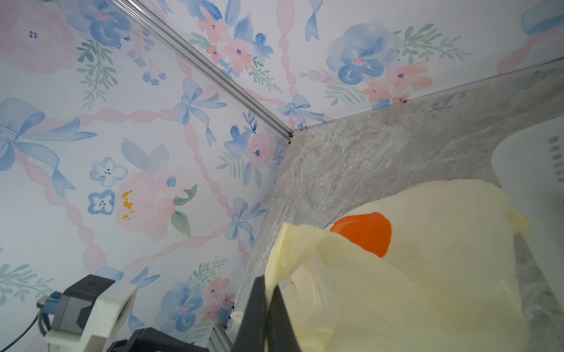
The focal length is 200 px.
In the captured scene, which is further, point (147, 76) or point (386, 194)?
point (147, 76)

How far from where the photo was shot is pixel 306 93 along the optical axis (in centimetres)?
61.1

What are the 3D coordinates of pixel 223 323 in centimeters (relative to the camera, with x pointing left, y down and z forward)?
(16.3, 49.1, 70.2)

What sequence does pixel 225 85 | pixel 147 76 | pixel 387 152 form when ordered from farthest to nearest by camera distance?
pixel 225 85, pixel 147 76, pixel 387 152

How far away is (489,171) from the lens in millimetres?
322

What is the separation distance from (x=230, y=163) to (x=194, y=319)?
0.495 m

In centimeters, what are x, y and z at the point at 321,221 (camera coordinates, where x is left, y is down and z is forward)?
(-13.8, 11.4, 52.7)

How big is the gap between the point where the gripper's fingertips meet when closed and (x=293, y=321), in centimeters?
2.4

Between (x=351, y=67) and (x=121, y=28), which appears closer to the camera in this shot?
(x=351, y=67)

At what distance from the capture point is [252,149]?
76.4 centimetres

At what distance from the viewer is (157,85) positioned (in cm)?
57.3

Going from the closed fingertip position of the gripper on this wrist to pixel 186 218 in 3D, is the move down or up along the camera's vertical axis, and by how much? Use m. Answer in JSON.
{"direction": "down", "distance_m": 0.075}

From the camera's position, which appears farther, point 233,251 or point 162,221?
point 233,251

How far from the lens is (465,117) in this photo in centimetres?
37.8

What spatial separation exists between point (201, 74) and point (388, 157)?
1.978 ft

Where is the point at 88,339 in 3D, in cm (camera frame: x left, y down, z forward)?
(14.3, 12.1, 15.6)

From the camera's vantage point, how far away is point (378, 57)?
1.436 feet

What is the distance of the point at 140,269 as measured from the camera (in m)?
0.551

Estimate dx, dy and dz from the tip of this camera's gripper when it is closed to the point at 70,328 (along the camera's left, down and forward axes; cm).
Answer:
(16.0, 6.3, 6.2)

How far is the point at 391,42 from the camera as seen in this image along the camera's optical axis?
402mm

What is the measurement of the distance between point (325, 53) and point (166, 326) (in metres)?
0.836

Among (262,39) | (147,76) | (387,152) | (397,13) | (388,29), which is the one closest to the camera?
(397,13)

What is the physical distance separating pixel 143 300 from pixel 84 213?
0.897 feet

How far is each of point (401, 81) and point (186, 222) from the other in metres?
0.686

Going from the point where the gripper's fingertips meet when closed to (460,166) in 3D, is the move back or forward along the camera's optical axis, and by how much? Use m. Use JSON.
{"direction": "forward", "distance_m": 0.258}

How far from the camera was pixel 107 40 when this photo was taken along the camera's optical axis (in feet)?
1.655

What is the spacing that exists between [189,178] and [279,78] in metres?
0.402
